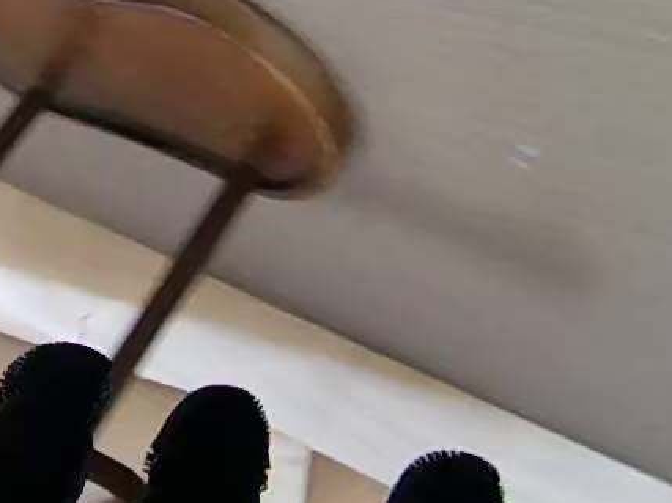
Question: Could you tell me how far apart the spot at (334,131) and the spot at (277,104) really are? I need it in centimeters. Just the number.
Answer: 2.4

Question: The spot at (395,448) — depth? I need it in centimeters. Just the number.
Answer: 53.6

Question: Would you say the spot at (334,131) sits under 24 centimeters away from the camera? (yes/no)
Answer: No

